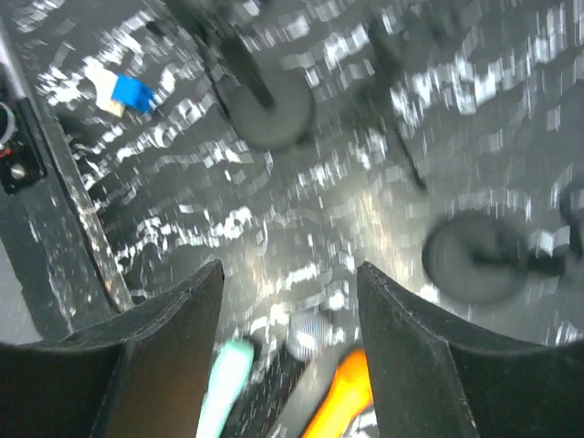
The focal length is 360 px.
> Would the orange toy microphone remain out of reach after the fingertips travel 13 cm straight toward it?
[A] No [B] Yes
[B] Yes
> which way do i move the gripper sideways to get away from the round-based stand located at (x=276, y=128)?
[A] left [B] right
[B] right
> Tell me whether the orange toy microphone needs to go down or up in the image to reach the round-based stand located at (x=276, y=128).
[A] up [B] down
[A] up
